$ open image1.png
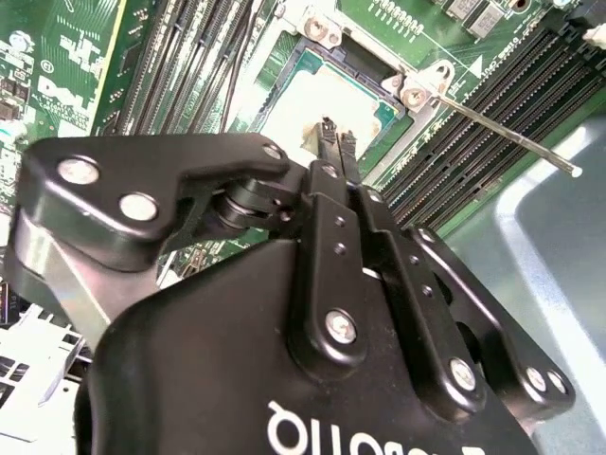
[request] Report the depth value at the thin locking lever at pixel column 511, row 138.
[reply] Maybe 0.112 metres.
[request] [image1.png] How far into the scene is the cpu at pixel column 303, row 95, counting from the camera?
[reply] It's about 0.150 metres away.
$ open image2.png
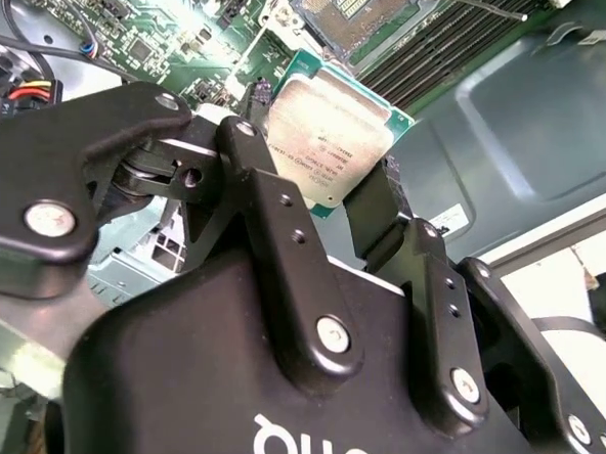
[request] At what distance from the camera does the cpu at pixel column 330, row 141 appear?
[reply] That's 0.145 metres.
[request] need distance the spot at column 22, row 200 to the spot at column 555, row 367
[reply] My estimate is 0.120 metres.
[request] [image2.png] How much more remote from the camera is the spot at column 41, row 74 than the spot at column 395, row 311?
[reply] 0.155 metres farther.
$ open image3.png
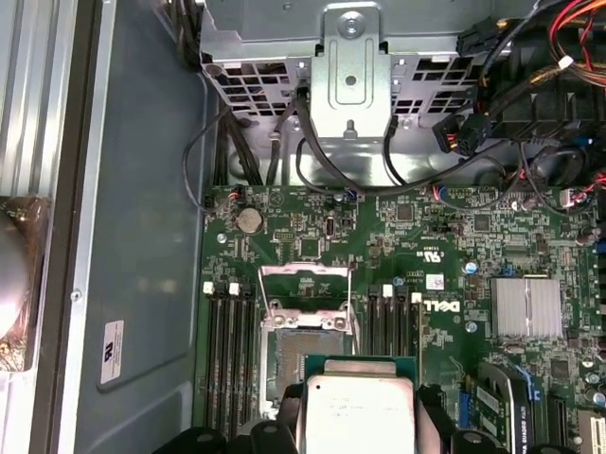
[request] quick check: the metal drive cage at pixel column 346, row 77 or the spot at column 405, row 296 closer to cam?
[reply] The nearer one is the metal drive cage at pixel column 346, row 77.
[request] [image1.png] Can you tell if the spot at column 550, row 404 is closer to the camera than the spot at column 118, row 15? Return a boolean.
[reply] true
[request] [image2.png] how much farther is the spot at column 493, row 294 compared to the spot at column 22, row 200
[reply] I'd say 0.057 metres.
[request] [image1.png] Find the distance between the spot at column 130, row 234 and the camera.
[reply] 0.068 metres from the camera.
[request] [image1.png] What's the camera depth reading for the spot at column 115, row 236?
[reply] I'd estimate 0.068 metres.
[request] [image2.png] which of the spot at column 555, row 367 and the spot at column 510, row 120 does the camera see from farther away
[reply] The spot at column 510, row 120 is the farther one.
